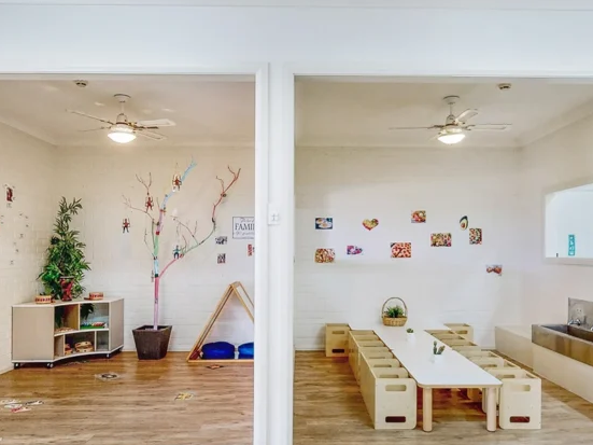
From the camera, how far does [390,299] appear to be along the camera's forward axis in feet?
20.6

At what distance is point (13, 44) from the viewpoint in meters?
2.44

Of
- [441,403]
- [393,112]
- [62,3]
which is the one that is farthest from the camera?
[393,112]

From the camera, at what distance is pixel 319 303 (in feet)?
20.2

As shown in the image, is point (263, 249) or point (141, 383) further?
point (141, 383)

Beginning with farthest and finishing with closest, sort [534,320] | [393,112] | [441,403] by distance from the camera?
[534,320], [393,112], [441,403]

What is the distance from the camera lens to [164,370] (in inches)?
187

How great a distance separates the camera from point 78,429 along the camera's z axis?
119 inches

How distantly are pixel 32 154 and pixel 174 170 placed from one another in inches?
65.9

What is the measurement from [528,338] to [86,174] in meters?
5.43

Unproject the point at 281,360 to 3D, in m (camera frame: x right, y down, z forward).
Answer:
(-0.10, 0.75, 2.56)

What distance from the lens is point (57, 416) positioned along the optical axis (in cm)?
324

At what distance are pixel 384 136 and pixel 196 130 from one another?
2261 millimetres

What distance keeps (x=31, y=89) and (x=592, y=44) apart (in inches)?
155

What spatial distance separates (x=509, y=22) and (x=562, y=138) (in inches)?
126

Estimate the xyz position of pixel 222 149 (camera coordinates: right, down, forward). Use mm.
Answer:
(-971, -910, 5928)

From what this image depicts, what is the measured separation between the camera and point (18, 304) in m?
4.67

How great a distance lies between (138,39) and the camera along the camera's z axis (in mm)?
2574

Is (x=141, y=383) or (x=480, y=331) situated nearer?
(x=141, y=383)

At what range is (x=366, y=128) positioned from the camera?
5.68m

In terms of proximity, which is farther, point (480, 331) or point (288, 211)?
point (480, 331)

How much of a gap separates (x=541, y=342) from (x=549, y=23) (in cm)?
340

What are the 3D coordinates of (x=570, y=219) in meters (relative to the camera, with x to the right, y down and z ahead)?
(2.90, -0.01, 5.81)
